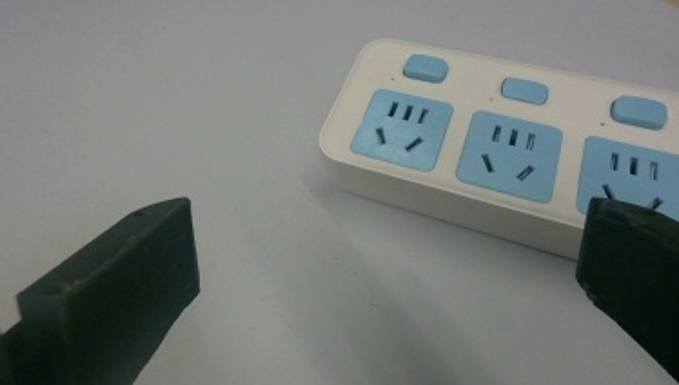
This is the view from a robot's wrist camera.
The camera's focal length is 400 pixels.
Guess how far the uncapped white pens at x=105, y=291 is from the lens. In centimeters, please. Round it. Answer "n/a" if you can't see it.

n/a

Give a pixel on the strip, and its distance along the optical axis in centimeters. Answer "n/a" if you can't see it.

x=512, y=151, 15 cm

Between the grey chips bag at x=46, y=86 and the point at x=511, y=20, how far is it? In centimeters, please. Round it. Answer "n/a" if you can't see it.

n/a

